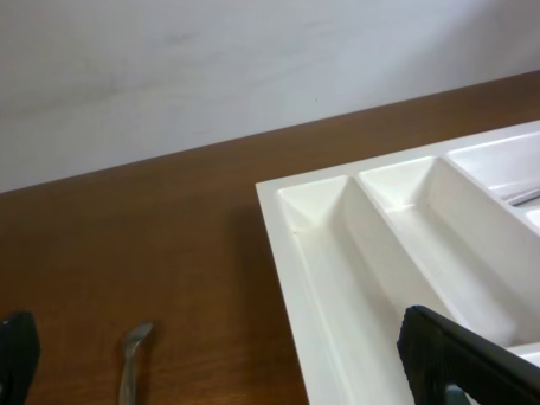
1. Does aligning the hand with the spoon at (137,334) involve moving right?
nope
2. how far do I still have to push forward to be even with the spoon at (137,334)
around 162 mm
